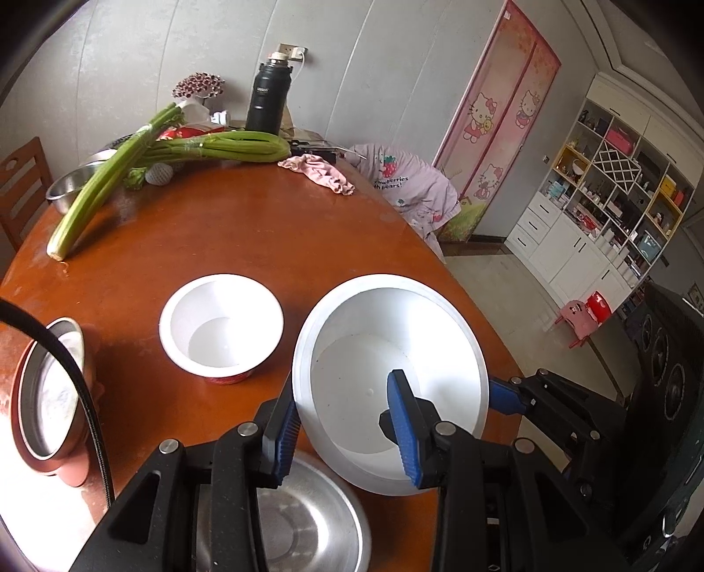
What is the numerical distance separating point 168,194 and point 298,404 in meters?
0.510

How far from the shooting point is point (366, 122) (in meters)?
1.123

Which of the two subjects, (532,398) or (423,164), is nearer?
(532,398)

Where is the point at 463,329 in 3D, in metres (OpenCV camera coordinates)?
(0.066, 0.013, 0.146)

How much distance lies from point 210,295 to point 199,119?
1.869 feet

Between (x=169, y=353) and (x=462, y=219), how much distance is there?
2.352 meters

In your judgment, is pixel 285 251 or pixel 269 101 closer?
pixel 285 251

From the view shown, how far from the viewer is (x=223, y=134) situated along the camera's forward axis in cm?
47.0

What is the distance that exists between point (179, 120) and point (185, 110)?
70 millimetres

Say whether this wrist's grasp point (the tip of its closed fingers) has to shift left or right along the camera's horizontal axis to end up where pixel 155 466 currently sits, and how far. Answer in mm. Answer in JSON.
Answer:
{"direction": "left", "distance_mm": 55}

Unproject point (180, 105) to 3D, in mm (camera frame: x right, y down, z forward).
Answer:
(-395, -473, 404)

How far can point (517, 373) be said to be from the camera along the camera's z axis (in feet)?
1.126

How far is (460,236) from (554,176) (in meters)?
1.464

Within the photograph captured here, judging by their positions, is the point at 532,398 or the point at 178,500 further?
the point at 532,398

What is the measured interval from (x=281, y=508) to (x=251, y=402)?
0.099 metres

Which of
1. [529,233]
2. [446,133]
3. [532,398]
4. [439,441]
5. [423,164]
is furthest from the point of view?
[529,233]

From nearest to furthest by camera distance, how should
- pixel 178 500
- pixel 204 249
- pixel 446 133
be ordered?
pixel 178 500 → pixel 204 249 → pixel 446 133

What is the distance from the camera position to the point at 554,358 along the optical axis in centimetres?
171.4

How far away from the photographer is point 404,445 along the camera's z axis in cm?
8.1

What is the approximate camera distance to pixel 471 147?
146.9 centimetres

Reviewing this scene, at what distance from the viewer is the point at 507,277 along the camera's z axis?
2290mm

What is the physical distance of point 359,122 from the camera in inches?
43.53

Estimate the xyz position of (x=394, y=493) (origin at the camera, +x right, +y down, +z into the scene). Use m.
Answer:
(0.019, 0.078, 0.092)

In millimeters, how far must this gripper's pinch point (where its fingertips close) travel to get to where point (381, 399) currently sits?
38

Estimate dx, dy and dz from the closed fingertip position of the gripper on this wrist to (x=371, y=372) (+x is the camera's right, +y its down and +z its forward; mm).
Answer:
(14, 5, 31)

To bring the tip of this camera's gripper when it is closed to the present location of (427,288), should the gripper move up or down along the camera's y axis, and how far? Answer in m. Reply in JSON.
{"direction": "up", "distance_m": 0.045}

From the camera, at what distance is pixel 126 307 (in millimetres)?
236
